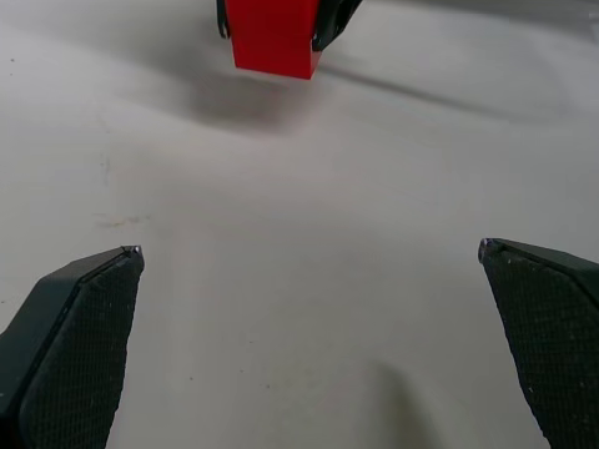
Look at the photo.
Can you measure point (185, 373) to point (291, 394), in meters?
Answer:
Approx. 0.026 m
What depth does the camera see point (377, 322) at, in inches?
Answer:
Approx. 5.1 in
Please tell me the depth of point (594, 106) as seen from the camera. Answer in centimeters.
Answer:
Approx. 20.6 cm
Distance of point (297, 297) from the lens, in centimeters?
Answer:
Approx. 13.4 cm
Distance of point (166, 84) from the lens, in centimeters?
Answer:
Approx. 19.6 cm
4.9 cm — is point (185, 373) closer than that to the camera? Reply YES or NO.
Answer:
NO
